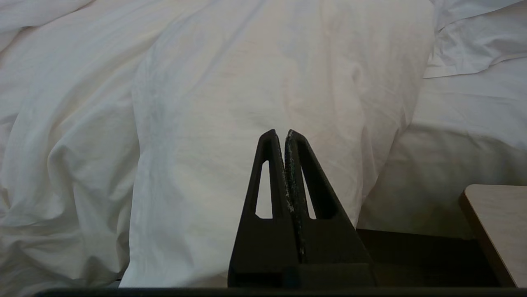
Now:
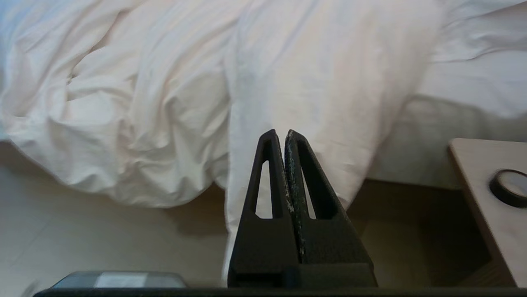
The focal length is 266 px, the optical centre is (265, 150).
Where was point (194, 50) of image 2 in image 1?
[99, 77]
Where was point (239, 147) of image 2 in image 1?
[145, 225]
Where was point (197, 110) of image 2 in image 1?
[100, 162]
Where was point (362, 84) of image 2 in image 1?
[329, 118]
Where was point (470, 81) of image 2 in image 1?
[482, 102]
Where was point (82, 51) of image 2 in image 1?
out of view
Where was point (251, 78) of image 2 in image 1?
[162, 116]
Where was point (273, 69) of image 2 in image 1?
[191, 102]
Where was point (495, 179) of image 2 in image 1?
out of view
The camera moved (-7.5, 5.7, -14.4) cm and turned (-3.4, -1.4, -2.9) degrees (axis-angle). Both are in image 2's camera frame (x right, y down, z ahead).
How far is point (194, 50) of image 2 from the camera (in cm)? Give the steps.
Match in image 1: (99, 77)
Lens distortion: small
Without the rotation = (99, 77) rotated by (3.4, 1.4, 2.9) degrees = (109, 53)
Shift in x = 109 - 194 = -85 px
Pixels from centre = 109 - 265 = -156 px
Depth = (focal length * move right - pixels from centre * move ahead) / shift = (266 * (-7.5) - (-156) * (-14.4)) / (-85) = (-1995 - 2246.4) / (-85) = -4241.4 / (-85) = 49.9 cm
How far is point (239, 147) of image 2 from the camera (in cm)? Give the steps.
Match in image 1: (145, 225)
Lens distortion: small
Without the rotation = (145, 225) rotated by (3.4, 1.4, 2.9) degrees = (151, 202)
Shift in x = 151 - 239 = -88 px
Pixels from centre = 151 - 265 = -114 px
Depth = (focal length * move right - pixels from centre * move ahead) / shift = (266 * (-7.5) - (-114) * (-14.4)) / (-88) = (-1995 - 1641.6) / (-88) = -3636.6 / (-88) = 41.3 cm
